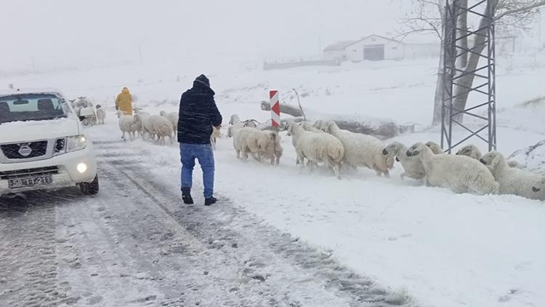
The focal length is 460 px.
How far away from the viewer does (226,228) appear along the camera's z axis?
226 inches

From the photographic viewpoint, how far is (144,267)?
4645 millimetres

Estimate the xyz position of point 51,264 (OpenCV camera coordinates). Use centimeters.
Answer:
(-228, 114, 478)

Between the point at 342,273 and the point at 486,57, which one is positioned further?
the point at 486,57

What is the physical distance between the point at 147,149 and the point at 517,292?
10.8 meters

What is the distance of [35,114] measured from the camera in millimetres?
8039

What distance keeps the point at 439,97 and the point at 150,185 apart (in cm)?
1154

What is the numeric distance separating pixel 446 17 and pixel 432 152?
5.40m

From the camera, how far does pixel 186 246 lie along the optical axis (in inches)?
204

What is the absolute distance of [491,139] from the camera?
11500 millimetres

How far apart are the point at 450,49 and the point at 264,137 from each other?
5561 mm

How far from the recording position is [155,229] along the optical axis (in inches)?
228

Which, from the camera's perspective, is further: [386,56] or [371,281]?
[386,56]

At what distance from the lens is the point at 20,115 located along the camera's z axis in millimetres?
7891

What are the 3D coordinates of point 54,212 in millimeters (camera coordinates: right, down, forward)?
(-3170, 860, 6738)

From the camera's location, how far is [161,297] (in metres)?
3.99

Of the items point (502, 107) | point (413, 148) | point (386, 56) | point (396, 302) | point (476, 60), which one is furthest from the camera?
point (386, 56)

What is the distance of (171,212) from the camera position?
654 centimetres

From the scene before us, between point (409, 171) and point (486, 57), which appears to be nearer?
point (409, 171)

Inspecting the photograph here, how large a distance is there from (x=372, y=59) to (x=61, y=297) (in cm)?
7159

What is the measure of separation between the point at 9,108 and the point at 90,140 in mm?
1622

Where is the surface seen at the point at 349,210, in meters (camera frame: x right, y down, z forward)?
(1.02, 0.75, 6.14)

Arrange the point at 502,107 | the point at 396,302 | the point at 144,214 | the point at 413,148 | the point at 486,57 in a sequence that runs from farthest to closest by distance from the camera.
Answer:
the point at 502,107, the point at 486,57, the point at 413,148, the point at 144,214, the point at 396,302
